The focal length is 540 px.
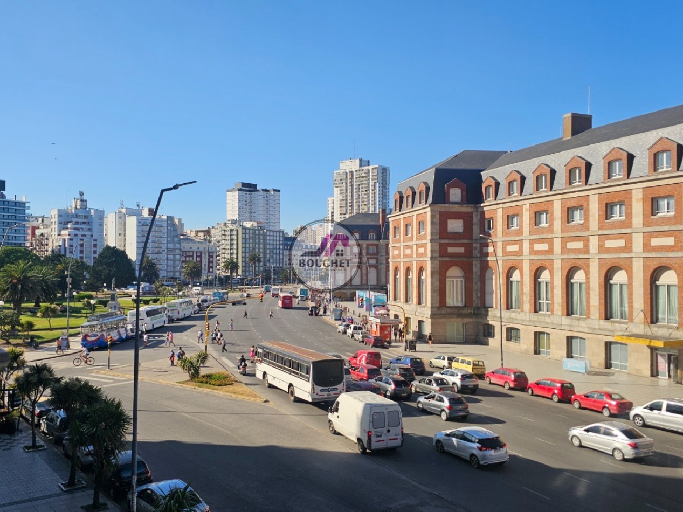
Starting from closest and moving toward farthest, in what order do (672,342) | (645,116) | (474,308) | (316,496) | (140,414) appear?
(316,496) < (140,414) < (672,342) < (645,116) < (474,308)

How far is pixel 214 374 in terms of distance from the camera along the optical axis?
34821 millimetres

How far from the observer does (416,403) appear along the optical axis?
3016cm

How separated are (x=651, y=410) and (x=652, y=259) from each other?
48.2 ft

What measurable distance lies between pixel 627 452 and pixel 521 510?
7.28m

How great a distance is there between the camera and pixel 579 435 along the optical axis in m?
22.6

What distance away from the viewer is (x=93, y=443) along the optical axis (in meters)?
15.4

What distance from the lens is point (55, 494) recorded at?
16879 millimetres

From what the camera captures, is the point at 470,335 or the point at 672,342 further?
the point at 470,335

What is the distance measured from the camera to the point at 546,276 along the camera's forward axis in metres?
46.4

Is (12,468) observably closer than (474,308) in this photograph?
Yes

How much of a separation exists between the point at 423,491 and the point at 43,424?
57.1 feet

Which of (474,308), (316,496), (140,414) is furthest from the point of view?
(474,308)

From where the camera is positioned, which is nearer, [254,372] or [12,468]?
[12,468]

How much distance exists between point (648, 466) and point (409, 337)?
37456 mm

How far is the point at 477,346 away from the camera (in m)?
51.6

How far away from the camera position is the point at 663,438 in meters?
24.4

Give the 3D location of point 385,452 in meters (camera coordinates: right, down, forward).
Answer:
(1.69, 7.66, 21.17)

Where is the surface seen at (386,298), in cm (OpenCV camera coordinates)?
(623, 595, 7536)

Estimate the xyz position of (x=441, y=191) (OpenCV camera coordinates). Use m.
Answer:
(9.91, -6.44, 54.09)

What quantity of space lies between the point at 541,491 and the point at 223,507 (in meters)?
9.89

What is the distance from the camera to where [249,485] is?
1741 cm

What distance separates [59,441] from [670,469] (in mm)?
23648
